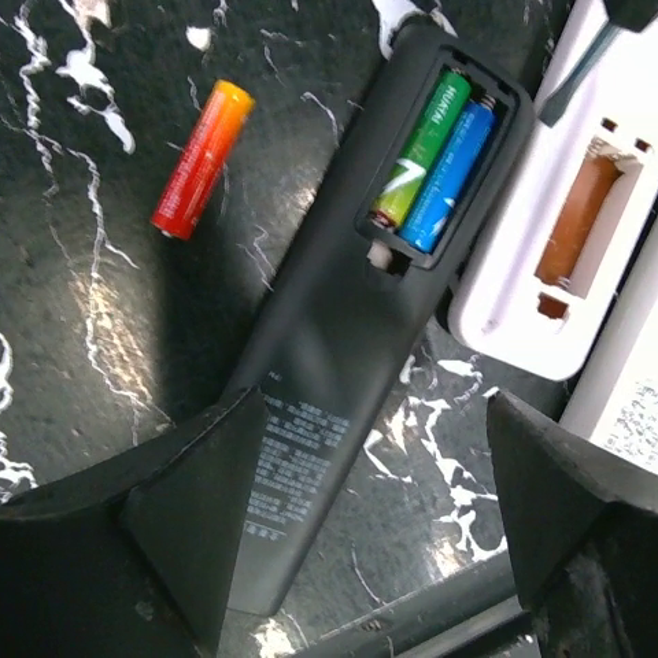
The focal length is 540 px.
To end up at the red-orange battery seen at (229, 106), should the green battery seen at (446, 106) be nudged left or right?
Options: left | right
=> left
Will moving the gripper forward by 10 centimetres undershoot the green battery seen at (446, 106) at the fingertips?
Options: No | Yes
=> No
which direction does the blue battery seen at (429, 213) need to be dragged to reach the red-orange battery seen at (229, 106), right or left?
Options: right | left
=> left
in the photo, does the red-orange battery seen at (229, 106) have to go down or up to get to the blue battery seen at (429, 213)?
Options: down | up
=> down
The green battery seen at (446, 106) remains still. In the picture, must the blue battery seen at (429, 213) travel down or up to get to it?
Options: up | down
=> up
